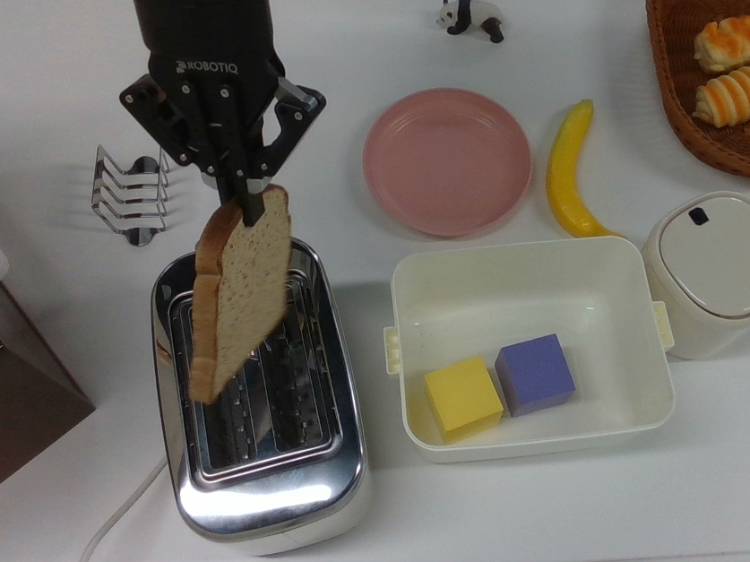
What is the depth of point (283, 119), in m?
0.479
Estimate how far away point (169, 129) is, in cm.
50.7
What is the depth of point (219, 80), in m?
0.475
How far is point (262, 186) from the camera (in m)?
0.530
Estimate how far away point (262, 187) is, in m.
0.530
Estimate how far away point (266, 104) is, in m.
0.481
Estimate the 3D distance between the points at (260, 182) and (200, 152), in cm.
4.3
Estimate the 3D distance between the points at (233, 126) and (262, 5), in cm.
7.6
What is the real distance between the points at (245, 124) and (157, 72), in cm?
6.0
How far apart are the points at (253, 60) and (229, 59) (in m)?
0.018
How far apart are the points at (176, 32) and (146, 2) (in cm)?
2.2
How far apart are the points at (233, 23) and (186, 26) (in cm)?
2.5
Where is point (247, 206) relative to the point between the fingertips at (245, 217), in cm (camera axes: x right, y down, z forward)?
0.6, -0.7, -1.9
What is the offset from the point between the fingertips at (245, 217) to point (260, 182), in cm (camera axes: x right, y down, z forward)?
1.4, -2.3, -1.8
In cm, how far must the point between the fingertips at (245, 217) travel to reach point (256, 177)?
4.3
